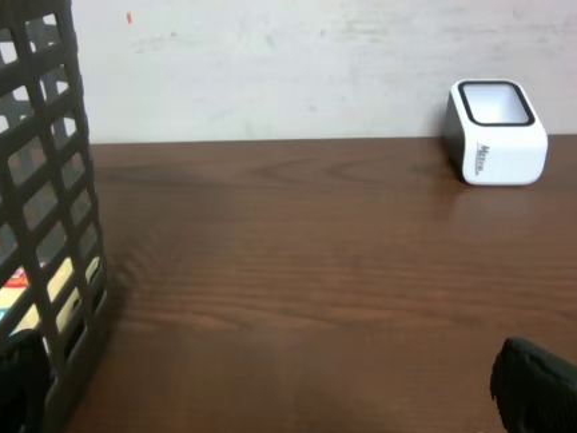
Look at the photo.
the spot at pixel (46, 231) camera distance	21.0 centimeters
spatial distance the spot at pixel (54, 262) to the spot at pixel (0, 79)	9.6 centimeters
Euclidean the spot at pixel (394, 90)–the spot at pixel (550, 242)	28.0 centimeters
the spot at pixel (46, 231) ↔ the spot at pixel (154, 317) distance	14.0 centimeters
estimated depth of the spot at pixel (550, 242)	40.0 centimeters
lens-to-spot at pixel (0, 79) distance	16.6 centimeters
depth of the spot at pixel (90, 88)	57.5 centimeters
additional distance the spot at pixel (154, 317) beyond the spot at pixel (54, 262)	10.8 centimeters
